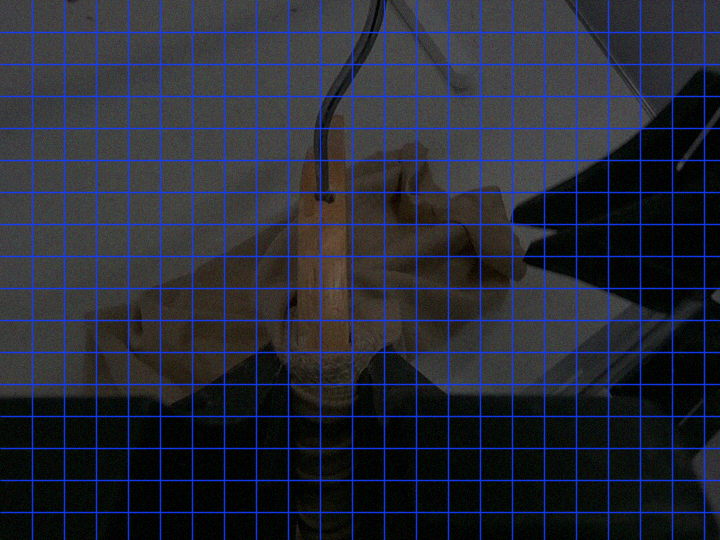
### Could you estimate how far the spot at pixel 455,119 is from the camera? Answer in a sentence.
It's roughly 20.2 inches from the lens.

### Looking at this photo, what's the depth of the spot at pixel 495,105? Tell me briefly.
Close to 21.0 inches.

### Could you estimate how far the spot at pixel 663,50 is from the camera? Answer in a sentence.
The depth is 24.2 inches.

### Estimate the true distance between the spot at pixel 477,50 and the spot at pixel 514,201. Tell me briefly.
~8.2 inches

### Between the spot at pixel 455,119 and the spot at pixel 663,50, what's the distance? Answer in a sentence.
I get 14.2 inches.

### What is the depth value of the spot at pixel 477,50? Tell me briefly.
About 21.7 inches.

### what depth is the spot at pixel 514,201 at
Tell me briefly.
19.8 inches or so.

